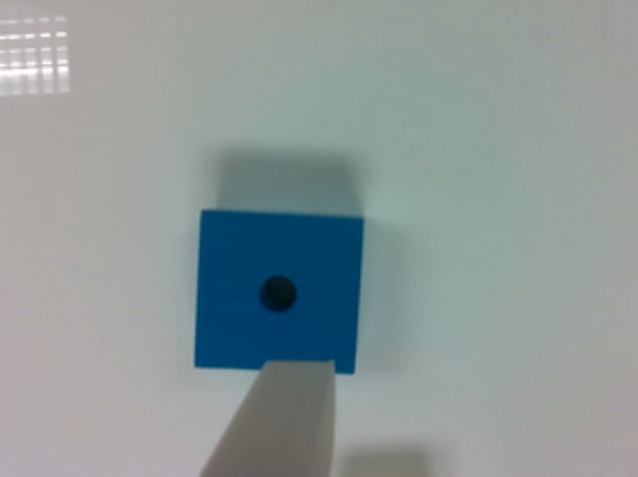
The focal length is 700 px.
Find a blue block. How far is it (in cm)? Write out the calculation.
Pixel: (246, 248)
Edge pixels: (197, 288), (358, 295)
Size in pixels = √((358 - 197)² + (295 - 288)²) = 161 px
Physical size ≈ 6.8 cm
Distance = focal length · physical size / size in pixels = 700 · 6.8 / 161 = 29.6 cm
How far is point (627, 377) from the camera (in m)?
0.33
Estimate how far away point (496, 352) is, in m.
0.33
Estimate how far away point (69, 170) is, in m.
0.33
